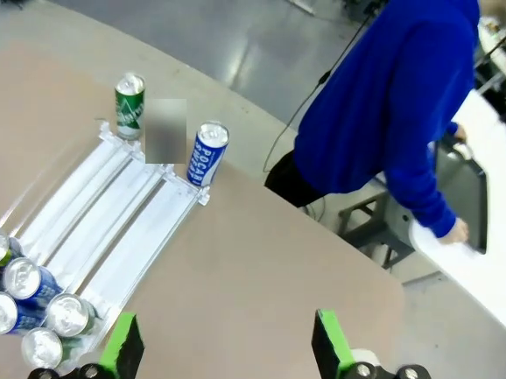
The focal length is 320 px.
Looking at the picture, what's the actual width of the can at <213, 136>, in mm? 46
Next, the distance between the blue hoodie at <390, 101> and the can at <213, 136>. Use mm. 355
